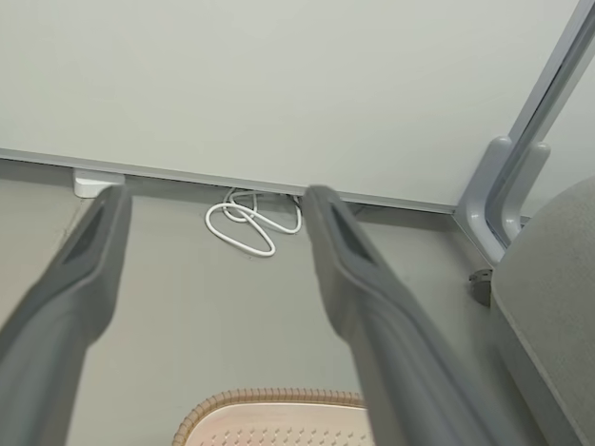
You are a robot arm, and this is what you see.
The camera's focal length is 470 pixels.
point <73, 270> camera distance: 81 millimetres
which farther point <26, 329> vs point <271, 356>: point <271, 356>
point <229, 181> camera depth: 859 millimetres
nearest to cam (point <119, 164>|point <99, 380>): point <99, 380>
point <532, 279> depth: 641 millimetres
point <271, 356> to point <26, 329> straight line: 632 millimetres
